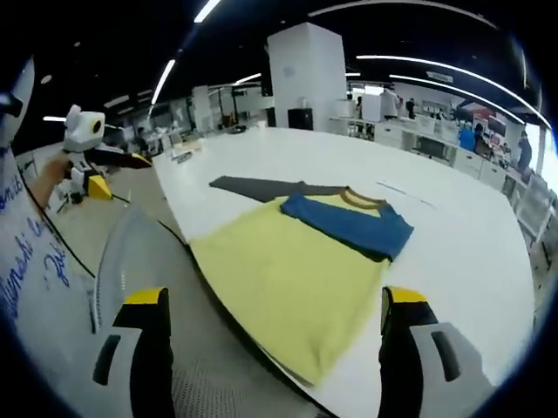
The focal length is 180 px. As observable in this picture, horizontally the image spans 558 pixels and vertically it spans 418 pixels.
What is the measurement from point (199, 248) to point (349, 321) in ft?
1.05

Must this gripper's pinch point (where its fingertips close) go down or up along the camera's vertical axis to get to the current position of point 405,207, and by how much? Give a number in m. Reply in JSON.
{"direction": "up", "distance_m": 0.061}

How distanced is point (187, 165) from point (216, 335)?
3.097 ft

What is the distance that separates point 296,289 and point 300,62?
10.848 feet

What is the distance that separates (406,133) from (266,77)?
283.2cm

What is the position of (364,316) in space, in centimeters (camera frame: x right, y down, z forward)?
(12.8, 15.4, 21.0)

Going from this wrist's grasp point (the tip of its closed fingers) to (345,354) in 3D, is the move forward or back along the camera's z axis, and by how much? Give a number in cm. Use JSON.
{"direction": "forward", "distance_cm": 4.3}

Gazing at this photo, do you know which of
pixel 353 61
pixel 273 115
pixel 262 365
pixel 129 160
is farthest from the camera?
pixel 353 61

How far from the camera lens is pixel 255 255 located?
0.34 meters

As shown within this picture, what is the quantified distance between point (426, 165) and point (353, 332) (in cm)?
91.8

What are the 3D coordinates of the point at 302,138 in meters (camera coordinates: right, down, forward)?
(0.182, -0.474, 1.159)

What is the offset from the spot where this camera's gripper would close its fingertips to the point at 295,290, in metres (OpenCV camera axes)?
(0.019, 0.072, 0.143)

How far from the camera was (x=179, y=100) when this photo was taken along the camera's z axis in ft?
15.20

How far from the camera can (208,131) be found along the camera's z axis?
551.0 centimetres

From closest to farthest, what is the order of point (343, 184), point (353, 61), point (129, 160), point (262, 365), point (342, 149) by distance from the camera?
point (262, 365) < point (129, 160) < point (343, 184) < point (342, 149) < point (353, 61)

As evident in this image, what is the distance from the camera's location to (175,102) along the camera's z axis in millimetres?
4601

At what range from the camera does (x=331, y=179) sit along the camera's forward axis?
23.31 inches

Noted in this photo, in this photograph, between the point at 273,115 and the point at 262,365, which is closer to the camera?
the point at 262,365

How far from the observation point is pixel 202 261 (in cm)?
33.7

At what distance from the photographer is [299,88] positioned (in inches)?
103.09

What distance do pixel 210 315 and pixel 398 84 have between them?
7.58 metres

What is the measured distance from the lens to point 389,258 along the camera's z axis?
28.3 centimetres

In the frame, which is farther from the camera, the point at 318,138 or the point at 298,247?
the point at 318,138

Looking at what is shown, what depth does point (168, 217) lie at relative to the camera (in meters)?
0.50

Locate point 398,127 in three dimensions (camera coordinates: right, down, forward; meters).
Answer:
(1.564, -1.046, 1.788)

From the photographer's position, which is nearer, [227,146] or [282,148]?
[282,148]

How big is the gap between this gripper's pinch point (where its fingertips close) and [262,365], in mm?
161
